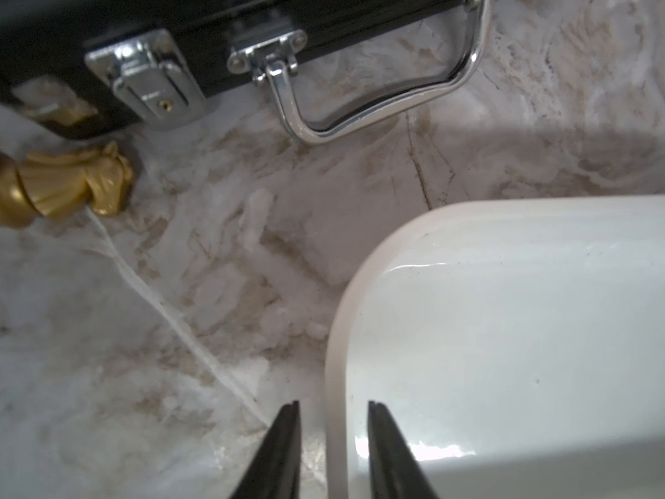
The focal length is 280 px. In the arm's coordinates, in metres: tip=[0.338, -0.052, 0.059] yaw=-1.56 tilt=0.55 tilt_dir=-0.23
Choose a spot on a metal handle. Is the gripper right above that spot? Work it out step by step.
Metal handle: at (373, 108)
Going straight down, the gripper lands at: (321, 372)
Error right in the image ≈ 0.025 m
Error up in the image ≈ 0.126 m
Image right, in the arm's axes = (cos(yaw), sin(yaw)) = (cos(-1.56), sin(-1.56)) = (0.011, -1.000)
Image up, in the arm's axes = (-sin(yaw), cos(yaw)) = (1.000, 0.011)
Move = error right × image right + error up × image up = 0.025 × (0.011, -1.000) + 0.126 × (1.000, 0.011) = (0.126, -0.024) m
Goal = tip + move = (0.338, -0.052) + (0.126, -0.024) = (0.464, -0.076) m
Distance to move = √(0.126² + (-0.024)²) = 0.128 m
Lined up (within 0.02 m)? 0.128 ≥ 0.02, so no
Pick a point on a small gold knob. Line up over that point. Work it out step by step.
Small gold knob: at (40, 186)
Going straight down, the gripper lands at: (321, 372)
Error right in the image ≈ -0.116 m
Error up in the image ≈ 0.079 m
Image right, in the arm's axes = (cos(yaw), sin(yaw)) = (cos(-1.56), sin(-1.56)) = (0.011, -1.000)
Image up, in the arm's axes = (-sin(yaw), cos(yaw)) = (1.000, 0.011)
Move = error right × image right + error up × image up = -0.116 × (0.011, -1.000) + 0.079 × (1.000, 0.011) = (0.078, 0.117) m
Goal = tip + move = (0.338, -0.052) + (0.078, 0.117) = (0.416, 0.065) m
Distance to move = √(0.078² + 0.117²) = 0.141 m
Lined up to begin with (within 0.02 m)? 0.141 ≥ 0.02, so no
